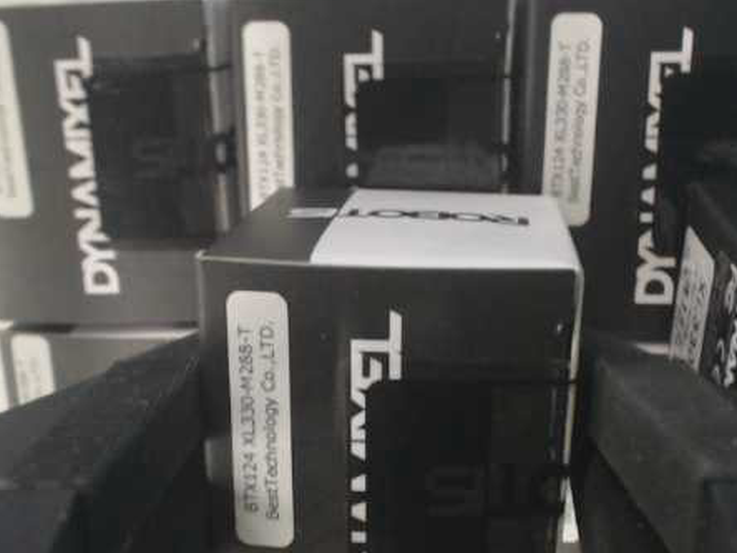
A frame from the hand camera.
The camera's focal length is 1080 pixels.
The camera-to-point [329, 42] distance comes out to 170 millimeters.
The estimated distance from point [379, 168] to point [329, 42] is 22 millimeters.
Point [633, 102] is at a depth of 169 millimeters.
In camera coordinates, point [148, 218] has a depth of 179 millimeters.
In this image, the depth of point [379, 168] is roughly 178 millimeters.
